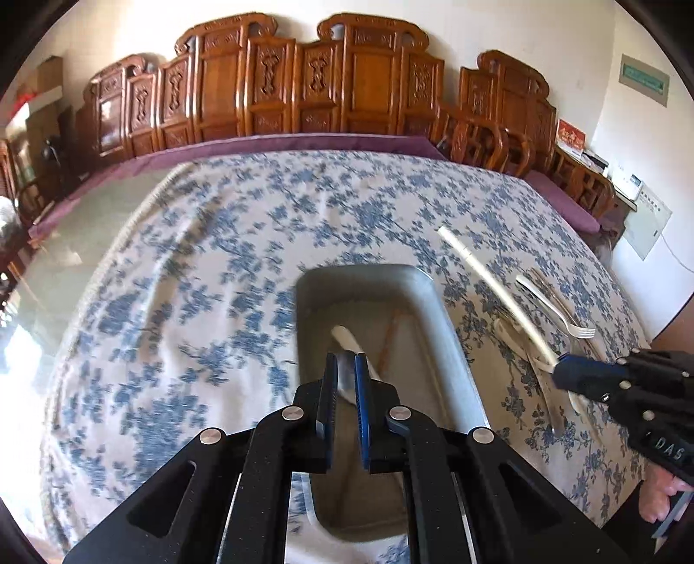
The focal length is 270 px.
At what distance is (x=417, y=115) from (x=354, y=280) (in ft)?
3.975

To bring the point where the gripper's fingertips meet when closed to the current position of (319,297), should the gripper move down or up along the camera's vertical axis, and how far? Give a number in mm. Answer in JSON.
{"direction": "up", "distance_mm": 33}

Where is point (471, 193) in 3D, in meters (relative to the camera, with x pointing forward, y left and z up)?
(0.498, -0.268, 0.218)

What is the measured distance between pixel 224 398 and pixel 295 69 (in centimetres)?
129.8

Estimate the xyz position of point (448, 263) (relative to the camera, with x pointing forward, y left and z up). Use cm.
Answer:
(33.5, -13.5, 4.2)

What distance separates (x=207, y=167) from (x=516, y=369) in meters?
0.675

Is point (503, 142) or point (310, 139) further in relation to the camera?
point (310, 139)

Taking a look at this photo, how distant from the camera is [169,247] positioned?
312 millimetres

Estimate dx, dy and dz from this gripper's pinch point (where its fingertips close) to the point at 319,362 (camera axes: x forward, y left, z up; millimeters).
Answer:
(100, 24, -24)

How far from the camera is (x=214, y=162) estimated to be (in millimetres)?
519

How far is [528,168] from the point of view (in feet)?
2.246

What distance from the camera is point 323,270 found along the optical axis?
0.232m

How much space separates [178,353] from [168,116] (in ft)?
4.478

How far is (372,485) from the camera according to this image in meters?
0.164

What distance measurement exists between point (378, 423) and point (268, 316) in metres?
0.201

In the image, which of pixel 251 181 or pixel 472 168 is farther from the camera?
pixel 472 168

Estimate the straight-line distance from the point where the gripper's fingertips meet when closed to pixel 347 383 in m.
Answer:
0.097

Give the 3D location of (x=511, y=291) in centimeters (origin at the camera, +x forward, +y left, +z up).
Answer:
(31.2, -22.3, 0.5)

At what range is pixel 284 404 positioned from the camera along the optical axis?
0.203 metres

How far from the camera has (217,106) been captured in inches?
36.04

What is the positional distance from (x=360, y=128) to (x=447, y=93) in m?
0.516

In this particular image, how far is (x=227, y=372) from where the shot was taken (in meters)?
0.215

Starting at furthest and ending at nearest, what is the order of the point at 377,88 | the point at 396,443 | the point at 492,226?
the point at 377,88 → the point at 492,226 → the point at 396,443

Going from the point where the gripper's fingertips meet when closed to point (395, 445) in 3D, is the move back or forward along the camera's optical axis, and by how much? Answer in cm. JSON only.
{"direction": "back", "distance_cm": 6.0}

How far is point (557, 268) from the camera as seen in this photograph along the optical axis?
36.3 centimetres

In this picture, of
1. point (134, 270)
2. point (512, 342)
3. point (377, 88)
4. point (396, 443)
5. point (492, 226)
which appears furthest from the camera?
point (377, 88)

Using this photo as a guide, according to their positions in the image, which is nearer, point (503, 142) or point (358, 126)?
point (503, 142)
